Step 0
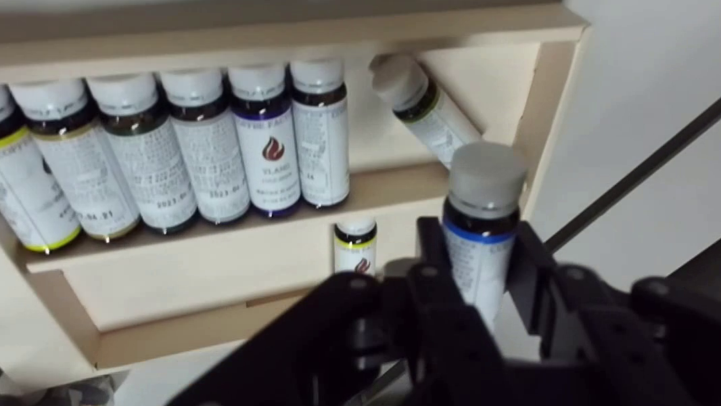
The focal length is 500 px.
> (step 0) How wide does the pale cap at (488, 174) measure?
0.022 m
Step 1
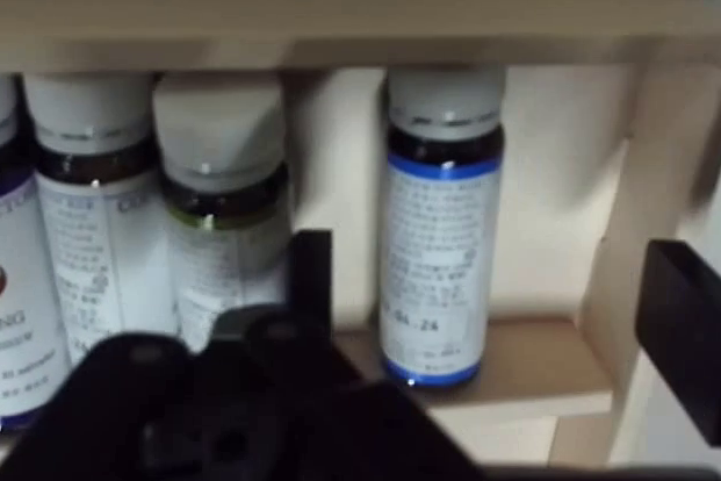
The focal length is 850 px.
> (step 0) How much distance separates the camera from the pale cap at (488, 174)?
Its depth is about 0.148 m.
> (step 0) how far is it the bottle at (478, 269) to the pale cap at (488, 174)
That's roughly 0.031 m.
